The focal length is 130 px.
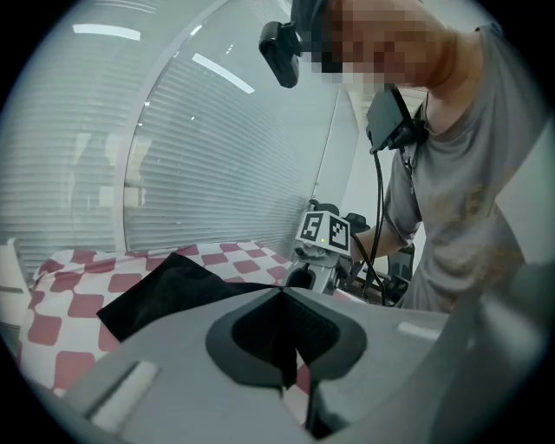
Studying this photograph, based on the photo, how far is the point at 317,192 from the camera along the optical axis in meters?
1.12

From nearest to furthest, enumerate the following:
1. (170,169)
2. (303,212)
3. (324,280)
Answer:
(324,280) < (170,169) < (303,212)

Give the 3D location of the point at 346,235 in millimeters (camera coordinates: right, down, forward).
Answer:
(122, 23, 217)

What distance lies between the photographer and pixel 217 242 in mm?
530

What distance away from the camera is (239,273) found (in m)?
0.38

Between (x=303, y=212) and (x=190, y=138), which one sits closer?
(x=190, y=138)

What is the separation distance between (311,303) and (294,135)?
0.81 m

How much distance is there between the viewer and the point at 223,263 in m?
0.40

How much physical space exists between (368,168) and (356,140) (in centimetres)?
46.4

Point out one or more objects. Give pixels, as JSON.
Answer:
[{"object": "black cloth", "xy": [173, 285]}]

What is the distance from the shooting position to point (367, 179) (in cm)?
159.5

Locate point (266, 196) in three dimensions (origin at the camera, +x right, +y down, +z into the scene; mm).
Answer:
(-61, -140, 686)

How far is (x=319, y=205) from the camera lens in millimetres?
964

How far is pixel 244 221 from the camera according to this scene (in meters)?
0.63

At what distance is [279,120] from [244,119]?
213mm

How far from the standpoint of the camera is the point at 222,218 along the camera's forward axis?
53.0 centimetres

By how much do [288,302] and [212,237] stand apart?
1.686 ft

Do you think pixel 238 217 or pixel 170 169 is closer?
pixel 170 169
